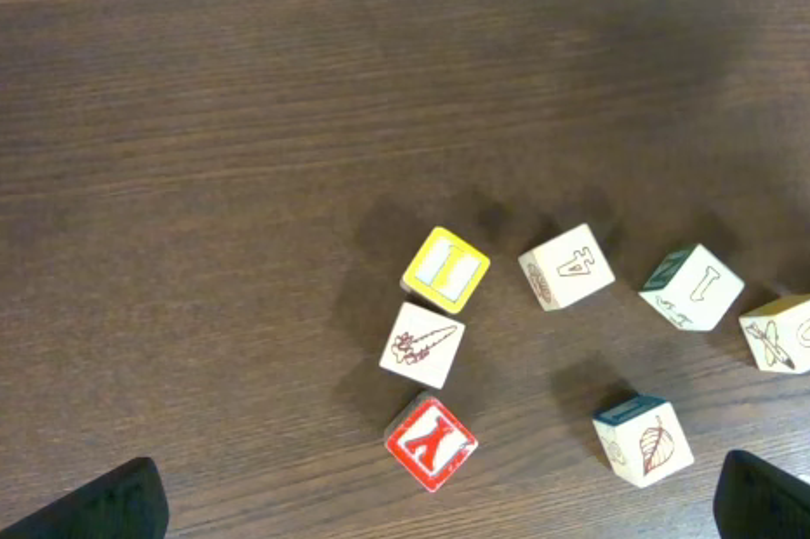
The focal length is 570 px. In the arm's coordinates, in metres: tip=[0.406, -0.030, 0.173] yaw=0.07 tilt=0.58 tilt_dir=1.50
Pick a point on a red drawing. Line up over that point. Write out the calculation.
Red drawing: at (405, 343)
Spot straight below the gripper: (410, 405)
Error right in the image ≈ -0.002 m
Error up in the image ≈ 0.027 m
Image right, in the arm's axes = (cos(yaw), sin(yaw)) = (cos(0.07), sin(0.07)) = (0.998, 0.070)
Image up, in the arm's axes = (-sin(yaw), cos(yaw)) = (-0.070, 0.998)
Move = error right · image right + error up · image up = -0.002 · (0.998, 0.070) + 0.027 · (-0.070, 0.998) = (-0.004, 0.027) m
Target = tip + move = (0.406, -0.030) + (-0.004, 0.027) = (0.402, -0.003) m
Length of the move = √((-0.004)² + 0.027²) = 0.027 m
Lined up before moving (within 0.02 m)? 0.027 ≥ 0.02, so no
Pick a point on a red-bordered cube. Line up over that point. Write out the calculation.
Red-bordered cube: at (430, 440)
Spot straight below the gripper: (410, 405)
Error right in the image ≈ 0.009 m
Error up in the image ≈ -0.015 m
Image right, in the arm's axes = (cos(yaw), sin(yaw)) = (cos(0.07), sin(0.07)) = (0.998, 0.070)
Image up, in the arm's axes = (-sin(yaw), cos(yaw)) = (-0.070, 0.998)
Move = error right · image right + error up · image up = 0.009 · (0.998, 0.070) + (-0.015) · (-0.070, 0.998) = (0.010, -0.014) m
Target = tip + move = (0.406, -0.030) + (0.010, -0.014) = (0.416, -0.044) m
Length of the move = √(0.010² + (-0.014)²) = 0.017 m
Lined up before moving (within 0.02 m)? 0.017 < 0.02, so yes
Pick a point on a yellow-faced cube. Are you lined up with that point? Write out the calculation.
Yellow-faced cube: at (445, 273)
Spot straight below the gripper: (410, 405)
Error right in the image ≈ 0.015 m
Error up in the image ≈ 0.058 m
Image right, in the arm's axes = (cos(yaw), sin(yaw)) = (cos(0.07), sin(0.07)) = (0.998, 0.070)
Image up, in the arm's axes = (-sin(yaw), cos(yaw)) = (-0.070, 0.998)
Move = error right · image right + error up · image up = 0.015 · (0.998, 0.070) + 0.058 · (-0.070, 0.998) = (0.011, 0.059) m
Target = tip + move = (0.406, -0.030) + (0.011, 0.059) = (0.417, 0.029) m
Length of the move = √(0.011² + 0.059²) = 0.060 m
Lined up (within 0.02 m)? 0.060 ≥ 0.02, so no
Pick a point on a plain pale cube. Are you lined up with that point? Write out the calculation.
Plain pale cube: at (793, 331)
Spot straight below the gripper: (410, 405)
Error right in the image ≈ 0.184 m
Error up in the image ≈ 0.034 m
Image right, in the arm's axes = (cos(yaw), sin(yaw)) = (cos(0.07), sin(0.07)) = (0.998, 0.070)
Image up, in the arm's axes = (-sin(yaw), cos(yaw)) = (-0.070, 0.998)
Move = error right · image right + error up · image up = 0.184 · (0.998, 0.070) + 0.034 · (-0.070, 0.998) = (0.181, 0.047) m
Target = tip + move = (0.406, -0.030) + (0.181, 0.047) = (0.587, 0.017) m
Length of the move = √(0.181² + 0.047²) = 0.187 m
Lined up (within 0.02 m)? 0.187 ≥ 0.02, so no
